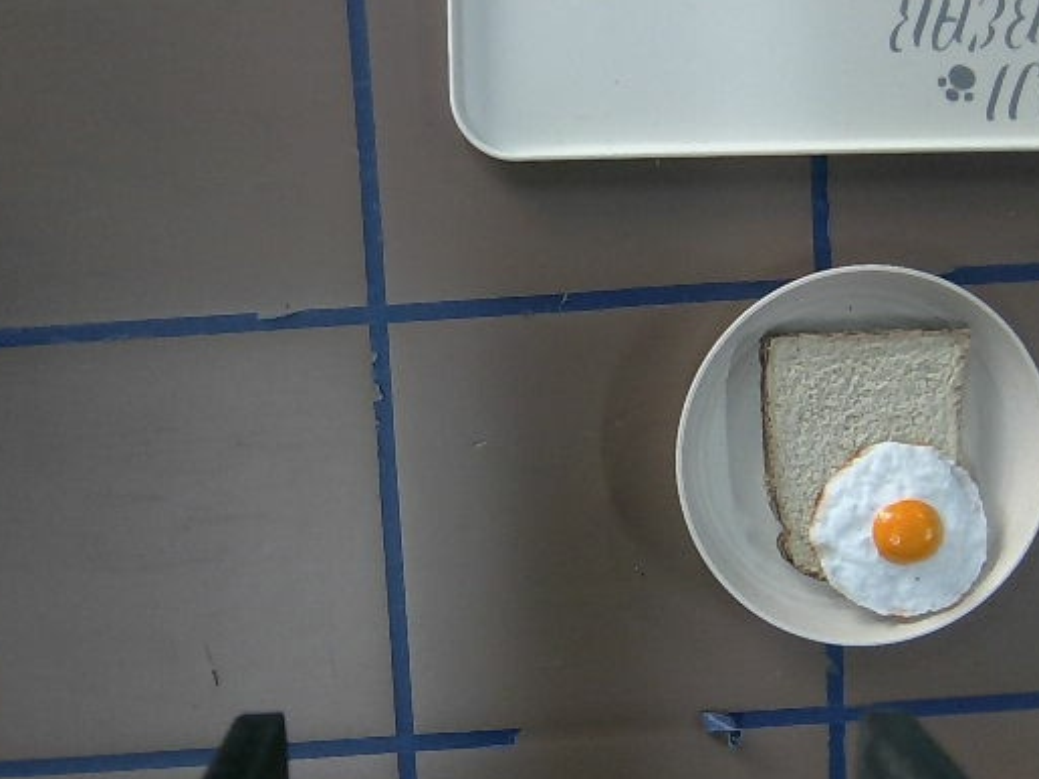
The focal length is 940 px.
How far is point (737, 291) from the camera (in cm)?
50.7
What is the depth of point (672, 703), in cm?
52.3
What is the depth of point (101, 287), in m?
0.504
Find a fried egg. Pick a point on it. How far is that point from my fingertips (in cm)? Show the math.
Where the fingertips would meet: pixel (564, 737), depth ≈ 16.0 cm
Fried egg: pixel (900, 527), depth ≈ 48.2 cm
Forward = object depth - fingertip depth = 48.2 - 16.0 = 32.2 cm
Right of the fingertips ≈ 19.8 cm
Down from the fingertips ≈ 0.8 cm
Straight-line distance = sqrt(forward^2 + right^2 + down^2) = sqrt(32.2^2 + 19.8^2 + 0.8^2) = 37.8 cm
